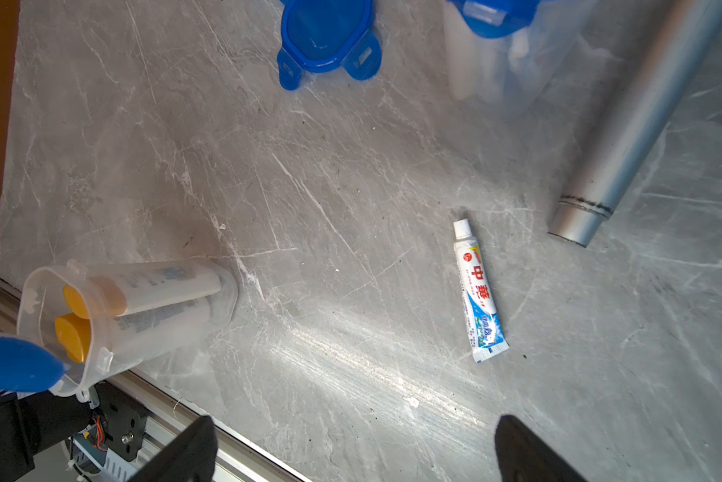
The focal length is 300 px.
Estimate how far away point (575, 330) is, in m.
0.224
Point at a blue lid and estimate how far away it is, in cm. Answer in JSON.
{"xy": [327, 38], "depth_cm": 26.0}
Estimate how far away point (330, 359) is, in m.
0.290
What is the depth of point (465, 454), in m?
0.255
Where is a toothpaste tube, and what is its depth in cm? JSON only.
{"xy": [487, 340], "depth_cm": 23.2}
